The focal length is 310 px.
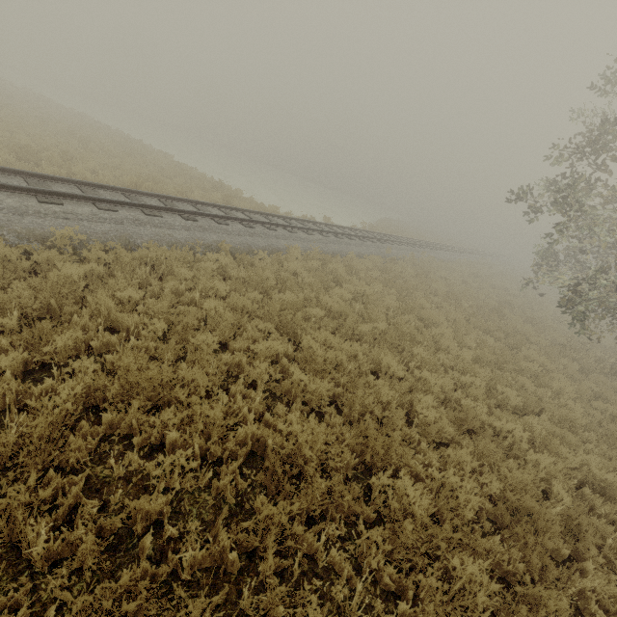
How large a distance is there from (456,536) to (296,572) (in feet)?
6.20

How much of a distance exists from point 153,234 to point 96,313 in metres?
4.10

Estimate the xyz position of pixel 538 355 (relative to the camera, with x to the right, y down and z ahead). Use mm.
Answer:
(7651, 1556, 10266)

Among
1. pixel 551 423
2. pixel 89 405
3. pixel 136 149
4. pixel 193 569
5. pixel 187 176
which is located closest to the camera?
pixel 193 569

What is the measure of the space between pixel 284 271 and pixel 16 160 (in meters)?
10.8

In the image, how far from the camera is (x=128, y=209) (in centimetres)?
916

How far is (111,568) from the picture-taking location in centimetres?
273

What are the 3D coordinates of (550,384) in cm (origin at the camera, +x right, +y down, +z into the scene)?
(701, 219, 892)

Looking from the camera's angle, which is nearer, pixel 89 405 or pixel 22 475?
pixel 22 475

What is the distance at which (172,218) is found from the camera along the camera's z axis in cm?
984

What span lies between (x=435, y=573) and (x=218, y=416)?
290 cm

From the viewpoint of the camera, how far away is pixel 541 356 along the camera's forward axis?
1122 cm

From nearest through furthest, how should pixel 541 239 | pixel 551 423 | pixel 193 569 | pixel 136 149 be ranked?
pixel 193 569, pixel 551 423, pixel 541 239, pixel 136 149

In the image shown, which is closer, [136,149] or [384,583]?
[384,583]

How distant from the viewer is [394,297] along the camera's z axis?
38.2 feet

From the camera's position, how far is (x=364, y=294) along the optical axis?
1072 centimetres

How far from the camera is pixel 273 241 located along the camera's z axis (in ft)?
39.8

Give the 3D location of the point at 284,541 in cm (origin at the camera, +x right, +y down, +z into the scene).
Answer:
(-24, 238, 315)

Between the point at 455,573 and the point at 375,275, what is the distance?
11.1 m

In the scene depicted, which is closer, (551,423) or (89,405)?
(89,405)

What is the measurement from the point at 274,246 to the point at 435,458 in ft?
29.3

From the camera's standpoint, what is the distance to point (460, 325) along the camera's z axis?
10.7 m
